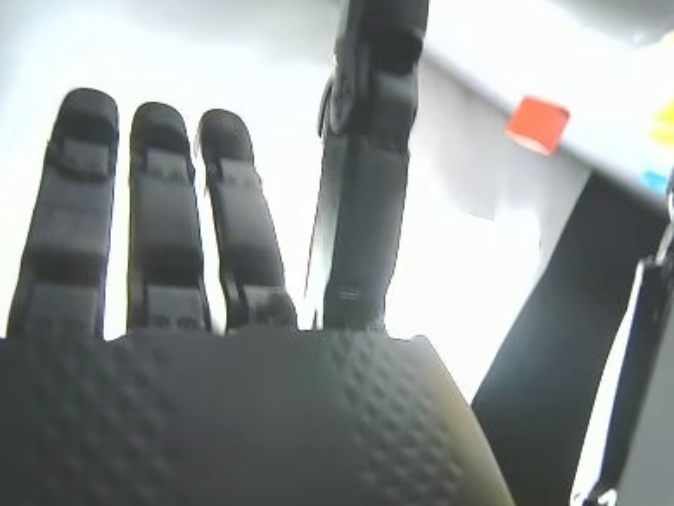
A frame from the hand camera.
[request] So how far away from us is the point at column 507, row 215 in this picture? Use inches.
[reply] 26.2
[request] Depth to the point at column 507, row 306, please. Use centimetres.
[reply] 74.6
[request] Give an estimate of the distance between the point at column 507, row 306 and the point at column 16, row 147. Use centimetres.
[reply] 60.4
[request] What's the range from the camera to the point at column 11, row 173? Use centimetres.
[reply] 34.6
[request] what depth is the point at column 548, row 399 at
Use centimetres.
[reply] 78.4
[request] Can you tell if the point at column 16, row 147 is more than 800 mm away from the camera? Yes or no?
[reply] no
